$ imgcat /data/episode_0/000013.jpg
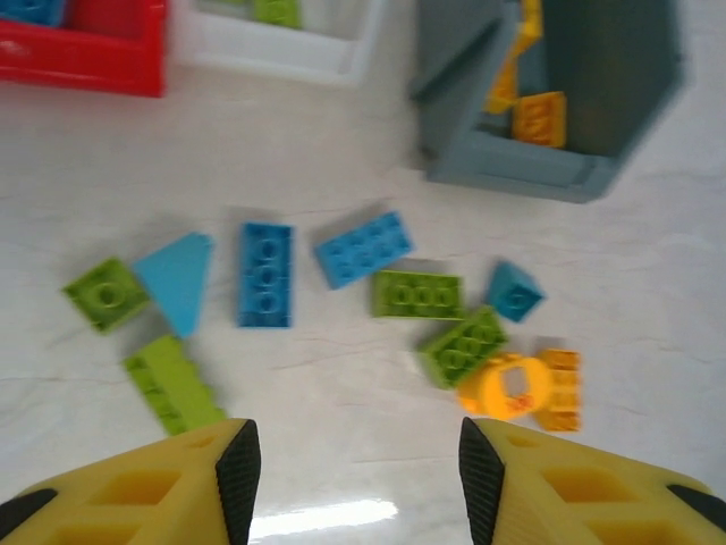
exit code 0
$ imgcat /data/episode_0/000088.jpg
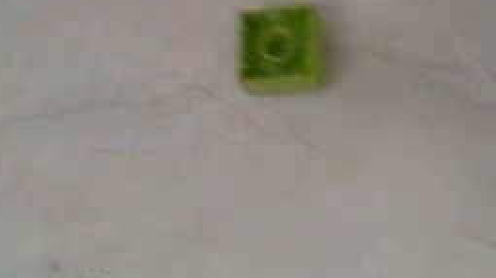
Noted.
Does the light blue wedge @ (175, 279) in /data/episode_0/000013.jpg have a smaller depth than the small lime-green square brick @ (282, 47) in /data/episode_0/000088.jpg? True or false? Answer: true
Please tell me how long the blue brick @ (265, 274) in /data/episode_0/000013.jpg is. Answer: 6.3 cm
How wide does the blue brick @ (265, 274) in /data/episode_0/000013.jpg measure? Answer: 3.0 cm
